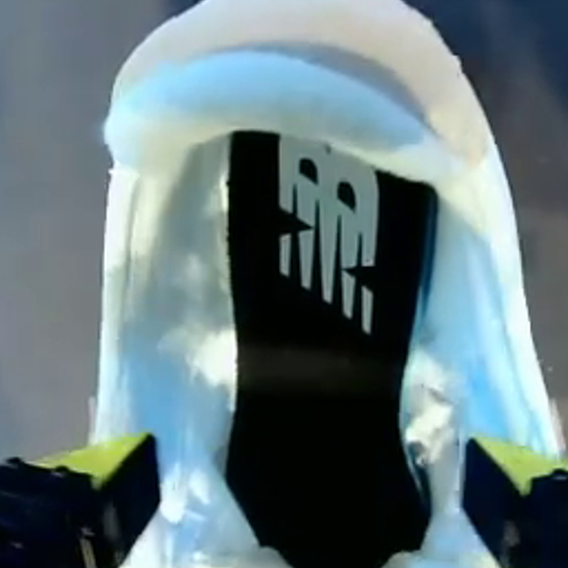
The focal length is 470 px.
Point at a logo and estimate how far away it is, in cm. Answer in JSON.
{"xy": [325, 185], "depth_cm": 12.4}
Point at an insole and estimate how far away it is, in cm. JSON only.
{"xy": [329, 234], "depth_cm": 12.8}
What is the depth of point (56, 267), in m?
0.190
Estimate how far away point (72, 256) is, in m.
0.187
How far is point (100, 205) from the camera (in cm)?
17.8
